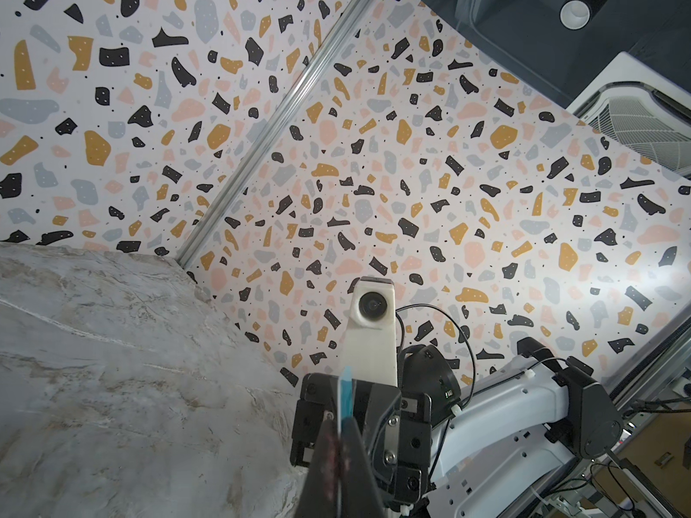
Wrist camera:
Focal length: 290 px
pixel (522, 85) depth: 739 mm
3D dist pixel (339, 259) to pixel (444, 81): 496 mm
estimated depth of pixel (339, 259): 785 mm
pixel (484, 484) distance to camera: 368 mm
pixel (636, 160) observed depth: 670 mm
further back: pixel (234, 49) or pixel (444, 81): pixel (444, 81)
